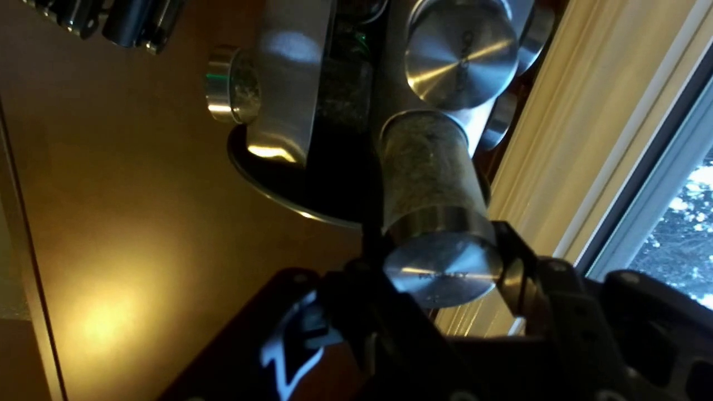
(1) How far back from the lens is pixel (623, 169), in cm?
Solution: about 35.1 cm
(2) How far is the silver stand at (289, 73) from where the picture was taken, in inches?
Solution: about 7.9 in
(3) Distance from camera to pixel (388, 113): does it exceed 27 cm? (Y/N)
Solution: N
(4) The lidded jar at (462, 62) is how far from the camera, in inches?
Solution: about 6.7 in
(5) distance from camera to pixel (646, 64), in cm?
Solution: about 32.9 cm
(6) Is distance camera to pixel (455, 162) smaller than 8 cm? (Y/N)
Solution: N
